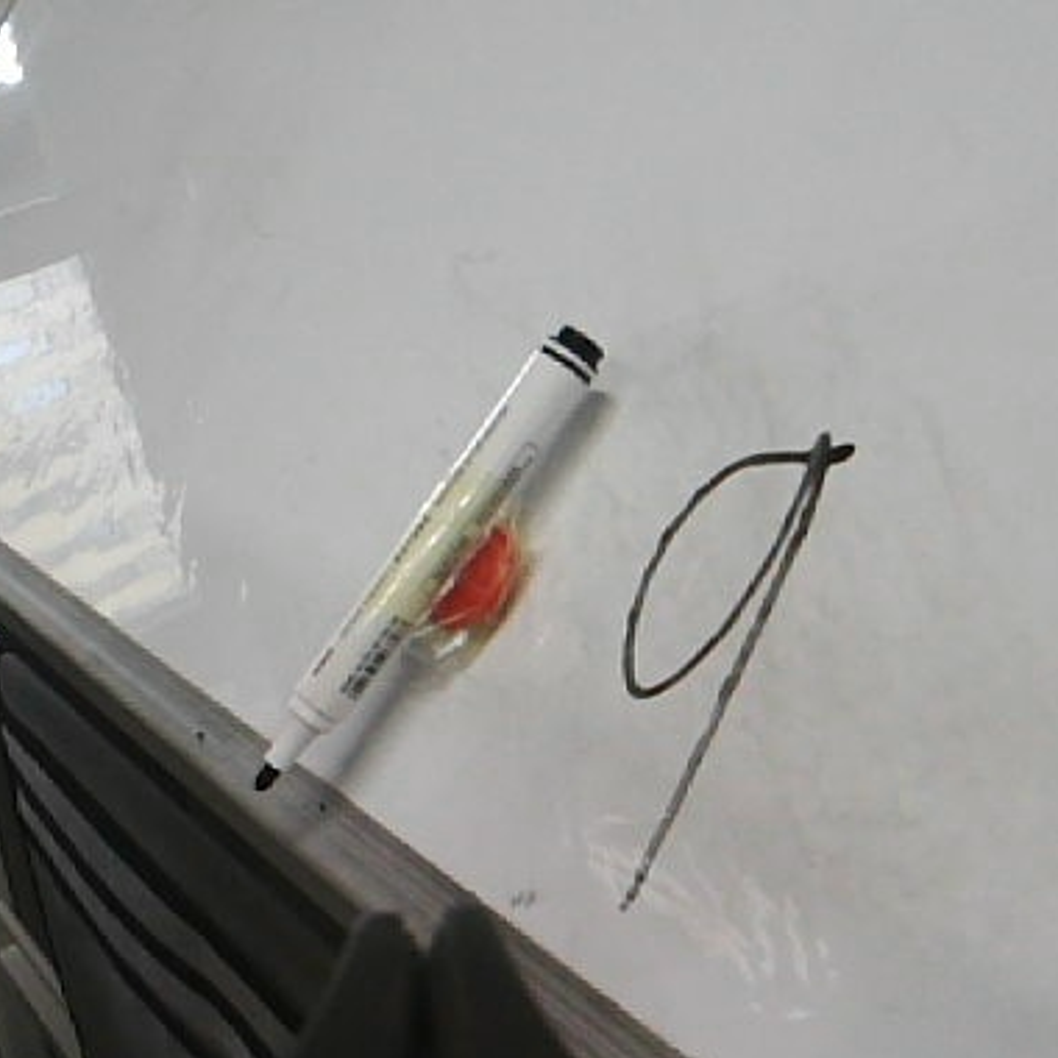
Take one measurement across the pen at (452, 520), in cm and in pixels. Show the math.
True size ≈ 13.9 cm
Edge pixels: (259, 790), (586, 336)
Size in pixels = √((586 − 259)² + (790 − 336)²) = 560 px
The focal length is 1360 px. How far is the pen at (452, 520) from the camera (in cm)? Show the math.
Distance from the camera = focal length × true size ÷ size in pixels = 1360 × 13.9 ÷ 560 = 33.8 cm
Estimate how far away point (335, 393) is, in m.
0.429
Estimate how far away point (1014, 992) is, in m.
0.228
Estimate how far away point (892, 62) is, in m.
0.319
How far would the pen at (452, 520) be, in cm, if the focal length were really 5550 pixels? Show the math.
Distance from the camera = focal length × true size ÷ size in pixels = 5550 × 13.9 ÷ 560 = 137.8 cm
